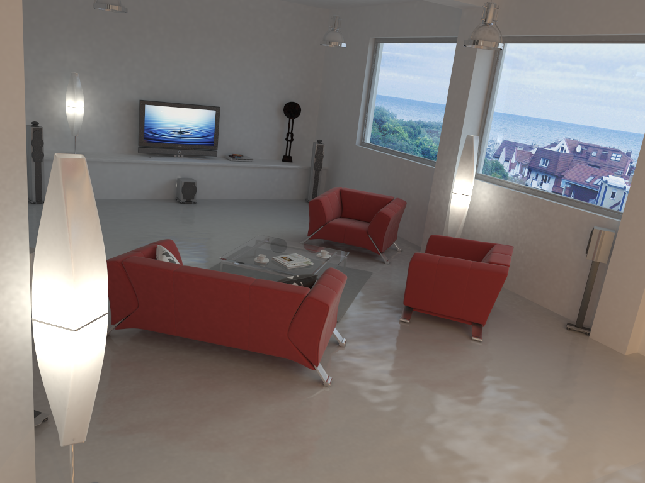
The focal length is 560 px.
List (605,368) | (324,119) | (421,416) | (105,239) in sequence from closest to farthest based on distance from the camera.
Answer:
(421,416) → (605,368) → (105,239) → (324,119)

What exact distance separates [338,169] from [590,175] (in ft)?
16.7

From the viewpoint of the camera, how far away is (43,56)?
8476 mm

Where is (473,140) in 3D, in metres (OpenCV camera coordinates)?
(1.86, -1.24, 6.84)

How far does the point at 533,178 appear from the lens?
6703 millimetres

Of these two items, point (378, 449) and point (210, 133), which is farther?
point (210, 133)

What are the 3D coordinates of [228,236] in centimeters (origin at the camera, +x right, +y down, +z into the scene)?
(-129, -7, 772)

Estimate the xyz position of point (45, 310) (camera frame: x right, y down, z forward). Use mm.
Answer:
(-1196, 298, 2413)

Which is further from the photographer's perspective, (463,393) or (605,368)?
(605,368)

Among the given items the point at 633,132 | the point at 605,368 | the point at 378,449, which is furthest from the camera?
the point at 633,132

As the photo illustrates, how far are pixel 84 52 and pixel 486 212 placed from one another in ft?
21.5

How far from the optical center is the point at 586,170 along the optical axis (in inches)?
239

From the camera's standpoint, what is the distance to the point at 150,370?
414cm

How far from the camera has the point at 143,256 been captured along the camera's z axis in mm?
4512

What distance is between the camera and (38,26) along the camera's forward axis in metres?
8.33

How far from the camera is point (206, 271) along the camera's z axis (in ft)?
13.8

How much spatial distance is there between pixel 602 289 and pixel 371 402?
9.77 feet

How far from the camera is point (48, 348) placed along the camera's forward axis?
2.47 metres

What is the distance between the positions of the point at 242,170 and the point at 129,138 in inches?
77.4

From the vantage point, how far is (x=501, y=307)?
630cm

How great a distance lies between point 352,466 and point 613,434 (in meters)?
2.04

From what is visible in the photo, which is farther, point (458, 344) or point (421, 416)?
point (458, 344)

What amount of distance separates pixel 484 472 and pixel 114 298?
293cm
